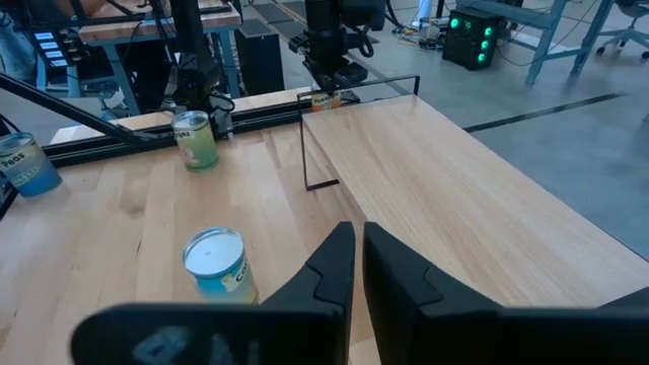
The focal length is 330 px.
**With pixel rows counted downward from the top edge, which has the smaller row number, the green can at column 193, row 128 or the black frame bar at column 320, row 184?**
the green can

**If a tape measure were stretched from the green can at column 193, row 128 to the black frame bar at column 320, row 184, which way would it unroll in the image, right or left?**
right

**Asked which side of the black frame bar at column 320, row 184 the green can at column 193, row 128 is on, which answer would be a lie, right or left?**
right

